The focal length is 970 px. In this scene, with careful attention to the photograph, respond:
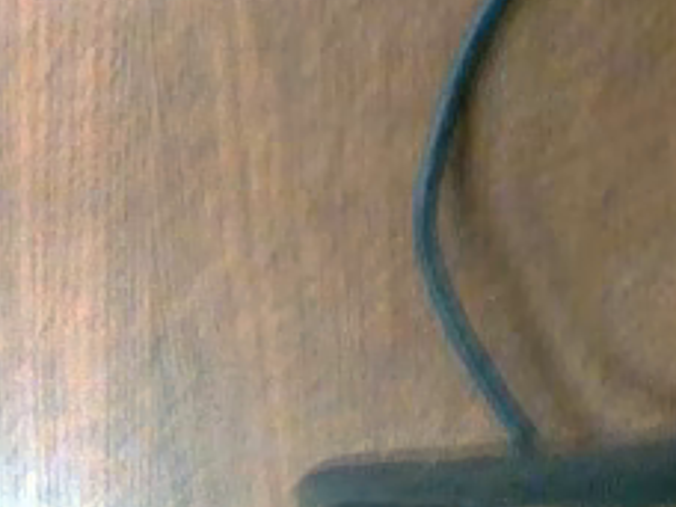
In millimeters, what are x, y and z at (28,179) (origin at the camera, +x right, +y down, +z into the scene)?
(-53, -13, 172)

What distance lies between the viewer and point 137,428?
18.0 centimetres

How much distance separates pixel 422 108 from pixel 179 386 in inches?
2.62

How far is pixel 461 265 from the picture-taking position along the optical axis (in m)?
0.164

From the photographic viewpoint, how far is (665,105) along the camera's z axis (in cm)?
15.3

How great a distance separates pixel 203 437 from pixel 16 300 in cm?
4.1

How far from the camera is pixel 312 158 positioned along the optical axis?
164 millimetres

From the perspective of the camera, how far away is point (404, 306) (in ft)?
0.549

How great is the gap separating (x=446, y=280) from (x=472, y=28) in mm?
42

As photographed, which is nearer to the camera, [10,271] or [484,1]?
[484,1]

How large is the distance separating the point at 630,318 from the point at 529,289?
0.71 inches

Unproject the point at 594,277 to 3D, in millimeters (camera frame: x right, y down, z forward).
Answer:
(44, 4, 161)

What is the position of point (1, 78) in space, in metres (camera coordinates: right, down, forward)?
(-0.057, -0.030, 0.168)

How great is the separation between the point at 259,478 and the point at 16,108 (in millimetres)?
78

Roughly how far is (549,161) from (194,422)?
79mm

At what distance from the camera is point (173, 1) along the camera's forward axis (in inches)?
6.34

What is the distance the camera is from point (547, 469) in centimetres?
17.0

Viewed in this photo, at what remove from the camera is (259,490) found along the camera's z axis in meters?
0.179

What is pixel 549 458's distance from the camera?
0.169 meters
